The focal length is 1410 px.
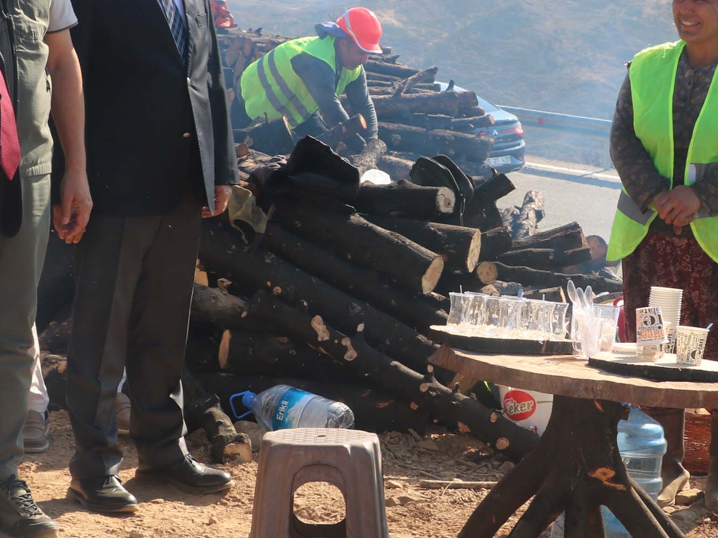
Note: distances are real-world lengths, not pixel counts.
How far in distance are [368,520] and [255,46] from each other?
46.7 ft

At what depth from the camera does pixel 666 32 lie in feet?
127

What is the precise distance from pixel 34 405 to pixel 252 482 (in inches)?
41.8

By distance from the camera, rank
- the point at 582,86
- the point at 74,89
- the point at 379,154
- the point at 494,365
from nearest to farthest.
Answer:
the point at 494,365 < the point at 74,89 < the point at 379,154 < the point at 582,86

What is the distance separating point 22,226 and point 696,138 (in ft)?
9.13

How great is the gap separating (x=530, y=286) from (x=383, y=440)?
219cm

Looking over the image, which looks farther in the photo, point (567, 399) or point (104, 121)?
point (104, 121)

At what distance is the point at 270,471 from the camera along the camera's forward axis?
4.91 meters

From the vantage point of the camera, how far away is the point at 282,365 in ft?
23.3

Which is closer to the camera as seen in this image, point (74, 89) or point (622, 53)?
point (74, 89)

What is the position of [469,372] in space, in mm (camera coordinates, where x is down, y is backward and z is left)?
(332, -4509, -355)

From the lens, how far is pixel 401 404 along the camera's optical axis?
22.9ft

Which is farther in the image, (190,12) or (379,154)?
(379,154)

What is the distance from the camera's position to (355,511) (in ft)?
16.2

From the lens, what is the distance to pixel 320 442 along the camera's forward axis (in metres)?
4.94

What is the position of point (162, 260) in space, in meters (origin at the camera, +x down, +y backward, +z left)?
(-0.03, -5.73, 0.78)

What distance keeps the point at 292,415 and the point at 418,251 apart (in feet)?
3.72

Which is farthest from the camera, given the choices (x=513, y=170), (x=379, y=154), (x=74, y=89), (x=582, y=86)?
(x=582, y=86)

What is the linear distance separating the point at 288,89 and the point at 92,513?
7535mm

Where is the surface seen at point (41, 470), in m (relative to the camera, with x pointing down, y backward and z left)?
(0.86, -6.21, 1.35)

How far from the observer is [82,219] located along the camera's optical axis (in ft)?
17.7

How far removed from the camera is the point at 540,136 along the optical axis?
23.8 m

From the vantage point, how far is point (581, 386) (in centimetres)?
422
